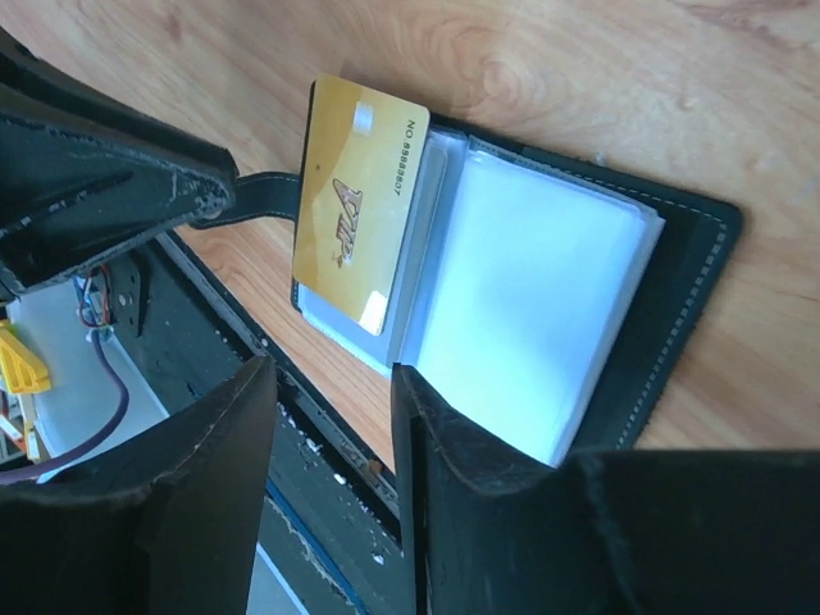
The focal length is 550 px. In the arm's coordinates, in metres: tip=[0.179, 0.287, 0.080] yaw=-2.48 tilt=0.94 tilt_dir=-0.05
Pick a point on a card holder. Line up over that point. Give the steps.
Card holder: pixel (704, 221)
Going straight down, the gripper lands at: (454, 321)
Error right in the picture ≈ 0.066 m
Error up in the picture ≈ 0.041 m
Picture right, in the arm's axes = (cos(yaw), sin(yaw)) = (cos(-2.48), sin(-2.48)) = (-0.789, -0.614)
Picture up, in the arm's axes = (-sin(yaw), cos(yaw)) = (0.614, -0.789)
Move = error right × picture right + error up × picture up = 0.066 × (-0.789, -0.614) + 0.041 × (0.614, -0.789) = (-0.027, -0.073) m
Target = tip + move = (0.179, 0.287) + (-0.027, -0.073) = (0.152, 0.214) m
Length of the move = √((-0.027)² + (-0.073)²) = 0.078 m
Lined up before moving (within 0.02 m)? 0.078 ≥ 0.02, so no
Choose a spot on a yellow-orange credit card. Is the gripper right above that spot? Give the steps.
Yellow-orange credit card: pixel (368, 127)
Going straight down, the gripper lands at: (454, 321)
Error right in the picture ≈ -0.037 m
Error up in the picture ≈ 0.062 m
Picture right, in the arm's axes = (cos(yaw), sin(yaw)) = (cos(-2.48), sin(-2.48)) = (-0.789, -0.614)
Picture up, in the arm's axes = (-sin(yaw), cos(yaw)) = (0.614, -0.789)
Move = error right × picture right + error up × picture up = -0.037 × (-0.789, -0.614) + 0.062 × (0.614, -0.789) = (0.067, -0.026) m
Target = tip + move = (0.179, 0.287) + (0.067, -0.026) = (0.246, 0.261) m
Length of the move = √(0.067² + (-0.026)²) = 0.072 m
Lined up (within 0.02 m)? 0.072 ≥ 0.02, so no
